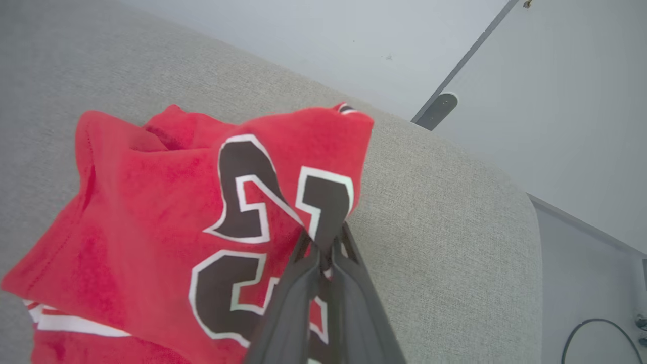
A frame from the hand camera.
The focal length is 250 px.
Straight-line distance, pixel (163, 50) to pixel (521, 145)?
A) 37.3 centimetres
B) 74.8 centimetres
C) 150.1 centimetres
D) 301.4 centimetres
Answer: B
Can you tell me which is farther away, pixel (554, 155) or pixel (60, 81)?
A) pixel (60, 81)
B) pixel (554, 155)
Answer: B
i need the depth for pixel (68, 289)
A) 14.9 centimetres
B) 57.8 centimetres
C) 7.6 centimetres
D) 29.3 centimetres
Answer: A
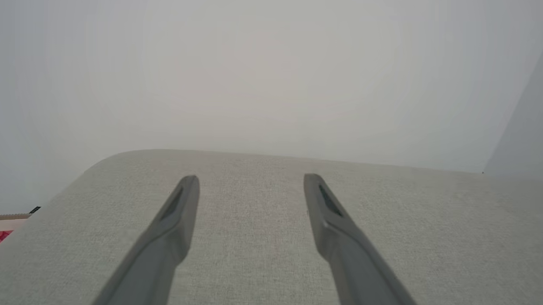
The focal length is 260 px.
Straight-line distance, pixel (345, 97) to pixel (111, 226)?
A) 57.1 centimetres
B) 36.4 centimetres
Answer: A
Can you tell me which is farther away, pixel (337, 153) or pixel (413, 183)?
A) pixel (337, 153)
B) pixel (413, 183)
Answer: A
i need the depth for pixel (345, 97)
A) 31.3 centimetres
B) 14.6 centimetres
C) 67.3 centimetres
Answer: C
